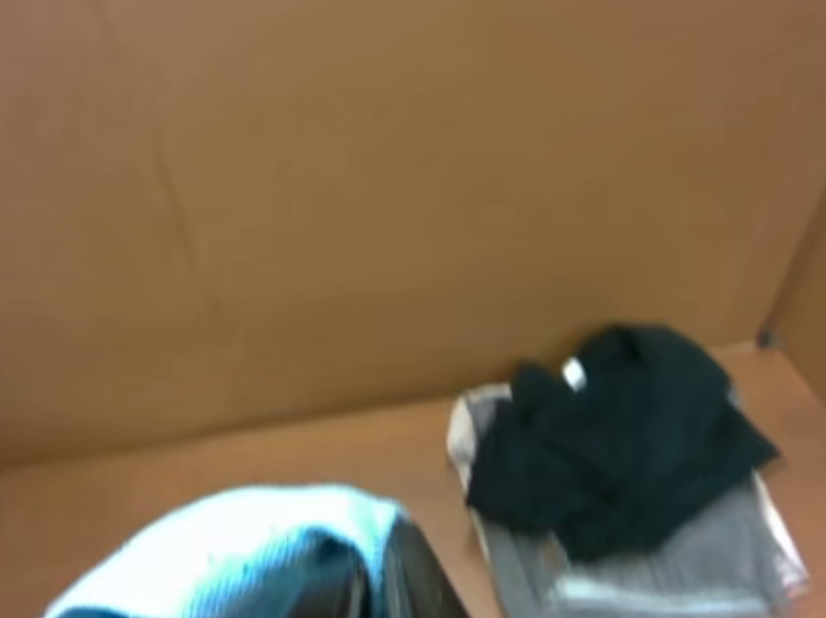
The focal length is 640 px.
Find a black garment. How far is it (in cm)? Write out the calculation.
Pixel: (607, 460)
Opposite edges: (501, 523), (713, 363)
Apparent span = √((713 - 501)² + (523 - 363)²) = 266 px
Physical span ≈ 25.8 cm
Depth = focal length × physical span / apparent span = 640 × 25.8 / 266 = 62.1 cm
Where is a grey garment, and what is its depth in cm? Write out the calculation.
Pixel: (617, 605)
Opposite edges: (500, 593), (778, 547)
Apparent span = √((778 - 500)² + (593 - 547)²) = 282 px
Physical span ≈ 24.1 cm
Depth = focal length × physical span / apparent span = 640 × 24.1 / 282 = 54.7 cm
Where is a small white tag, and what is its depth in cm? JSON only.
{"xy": [571, 371], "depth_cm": 62.8}
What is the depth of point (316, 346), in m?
0.713
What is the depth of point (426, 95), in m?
0.514
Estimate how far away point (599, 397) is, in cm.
61.2
